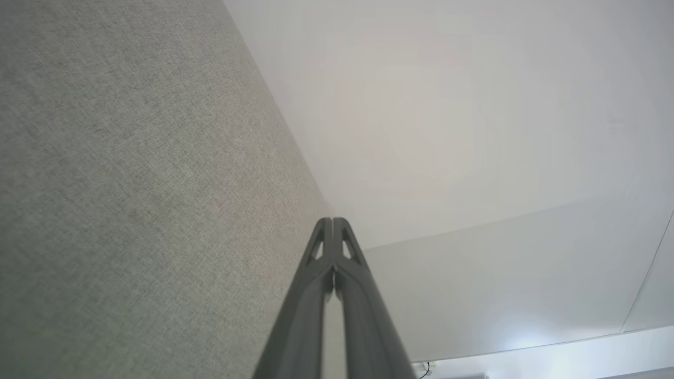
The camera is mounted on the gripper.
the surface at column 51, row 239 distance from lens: 109 millimeters
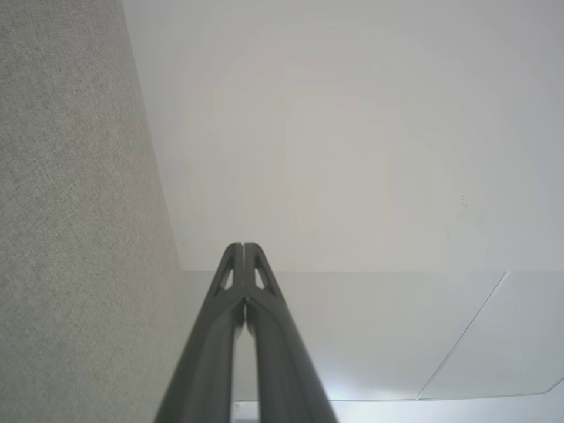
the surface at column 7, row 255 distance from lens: 133 millimeters
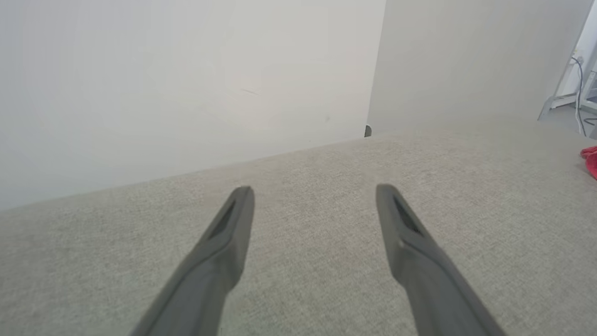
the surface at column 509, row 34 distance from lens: 743 millimeters
